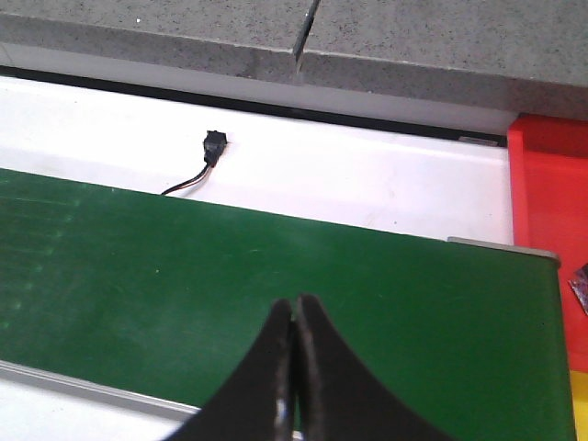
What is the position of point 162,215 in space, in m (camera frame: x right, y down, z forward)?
(-0.104, 0.004, 0.348)

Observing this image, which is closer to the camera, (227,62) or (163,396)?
(163,396)

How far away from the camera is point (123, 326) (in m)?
0.298

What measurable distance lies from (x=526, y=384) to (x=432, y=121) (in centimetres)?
28.5

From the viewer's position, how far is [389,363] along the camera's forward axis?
0.279m

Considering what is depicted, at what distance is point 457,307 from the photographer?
29.8cm

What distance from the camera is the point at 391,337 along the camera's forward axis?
0.288 metres

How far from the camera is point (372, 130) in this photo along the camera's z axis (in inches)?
19.23

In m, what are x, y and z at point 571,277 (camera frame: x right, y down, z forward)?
(0.227, 0.056, 0.376)

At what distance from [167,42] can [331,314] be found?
12.54 inches

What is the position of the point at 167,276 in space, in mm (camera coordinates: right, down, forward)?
(-91, 46, 319)

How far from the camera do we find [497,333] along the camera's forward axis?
28.7 centimetres

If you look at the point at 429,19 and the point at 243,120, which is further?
the point at 243,120

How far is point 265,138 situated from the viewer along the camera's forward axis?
1.594 feet

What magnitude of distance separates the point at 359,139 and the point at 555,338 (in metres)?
0.270

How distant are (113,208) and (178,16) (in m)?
0.223

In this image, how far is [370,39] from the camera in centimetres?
42.9

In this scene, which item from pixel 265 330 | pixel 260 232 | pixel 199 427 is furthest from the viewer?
pixel 260 232

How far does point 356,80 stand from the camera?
0.433 metres

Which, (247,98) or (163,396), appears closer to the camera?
(163,396)

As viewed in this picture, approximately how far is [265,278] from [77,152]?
0.290 m

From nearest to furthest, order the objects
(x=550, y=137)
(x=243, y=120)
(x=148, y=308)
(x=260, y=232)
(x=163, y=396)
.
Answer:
1. (x=163, y=396)
2. (x=148, y=308)
3. (x=260, y=232)
4. (x=550, y=137)
5. (x=243, y=120)

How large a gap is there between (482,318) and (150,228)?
24.3 cm
